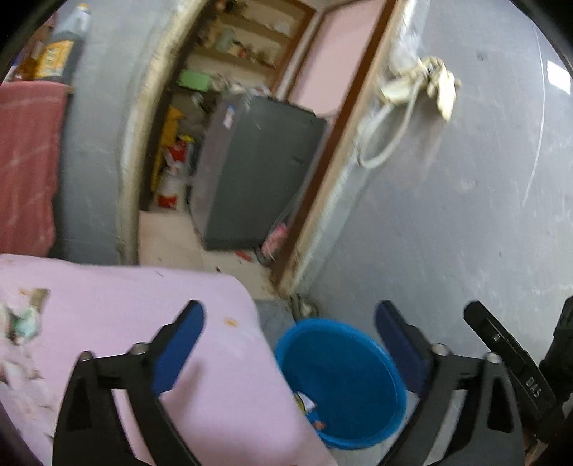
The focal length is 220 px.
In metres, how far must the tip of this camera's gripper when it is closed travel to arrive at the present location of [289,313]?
0.915

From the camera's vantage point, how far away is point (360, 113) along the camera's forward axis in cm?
70.0

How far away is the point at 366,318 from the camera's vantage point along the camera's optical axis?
0.793 metres

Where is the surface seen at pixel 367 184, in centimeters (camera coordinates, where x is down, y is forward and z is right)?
(-23.3, 83.9, 32.5)

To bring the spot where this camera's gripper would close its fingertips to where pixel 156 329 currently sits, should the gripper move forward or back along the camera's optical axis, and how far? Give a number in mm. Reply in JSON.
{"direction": "forward", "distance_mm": 43}

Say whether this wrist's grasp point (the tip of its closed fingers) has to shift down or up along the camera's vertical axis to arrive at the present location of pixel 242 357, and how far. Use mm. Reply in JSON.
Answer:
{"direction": "down", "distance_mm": 76}

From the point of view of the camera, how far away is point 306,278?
1.046 m

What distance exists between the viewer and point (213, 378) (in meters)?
0.156

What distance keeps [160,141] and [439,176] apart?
4.929 ft

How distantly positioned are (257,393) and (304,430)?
0.056 meters

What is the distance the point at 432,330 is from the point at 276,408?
64.1cm

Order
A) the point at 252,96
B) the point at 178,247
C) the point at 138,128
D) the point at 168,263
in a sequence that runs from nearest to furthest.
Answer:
the point at 138,128
the point at 252,96
the point at 168,263
the point at 178,247

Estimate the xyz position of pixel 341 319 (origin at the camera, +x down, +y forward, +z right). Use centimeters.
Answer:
(34.0, 90.3, 23.4)

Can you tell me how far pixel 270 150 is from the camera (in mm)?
1010

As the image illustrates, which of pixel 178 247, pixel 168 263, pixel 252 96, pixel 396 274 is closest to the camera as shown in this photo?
pixel 396 274

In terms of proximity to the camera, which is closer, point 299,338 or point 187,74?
point 299,338

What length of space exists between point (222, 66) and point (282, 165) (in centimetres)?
117.8

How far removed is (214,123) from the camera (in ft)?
3.564

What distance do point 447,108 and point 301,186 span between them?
875 millimetres

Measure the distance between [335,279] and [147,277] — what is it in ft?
2.743

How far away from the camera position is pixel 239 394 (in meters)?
0.151

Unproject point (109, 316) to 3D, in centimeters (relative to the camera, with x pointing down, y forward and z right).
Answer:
(7.5, 15.6, -17.8)

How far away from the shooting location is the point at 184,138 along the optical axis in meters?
1.302

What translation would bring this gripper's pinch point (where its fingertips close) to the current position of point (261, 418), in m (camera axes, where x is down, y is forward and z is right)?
(0.111, 0.007, -0.022)

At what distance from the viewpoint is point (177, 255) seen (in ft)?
3.405

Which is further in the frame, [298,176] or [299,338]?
[298,176]

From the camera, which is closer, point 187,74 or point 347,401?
point 347,401
